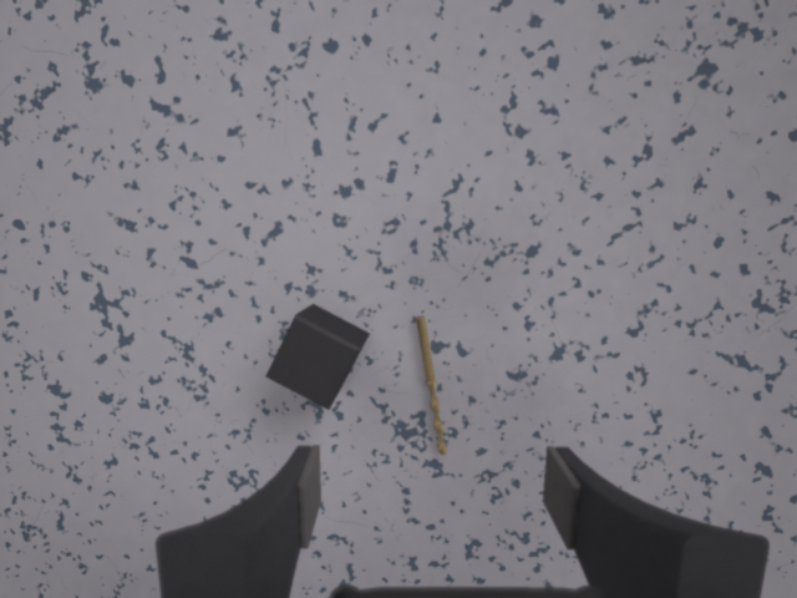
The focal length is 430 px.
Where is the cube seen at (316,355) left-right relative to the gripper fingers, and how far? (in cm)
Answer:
left: 4.4 centimetres
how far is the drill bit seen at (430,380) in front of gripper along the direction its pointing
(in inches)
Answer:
around 3.4 inches
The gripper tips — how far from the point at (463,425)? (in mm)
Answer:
around 97 millimetres
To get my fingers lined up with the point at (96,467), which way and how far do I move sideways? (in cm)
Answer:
left: 17.2 centimetres
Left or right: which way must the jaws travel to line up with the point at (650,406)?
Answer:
right
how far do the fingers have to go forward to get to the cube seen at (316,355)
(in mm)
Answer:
around 64 millimetres
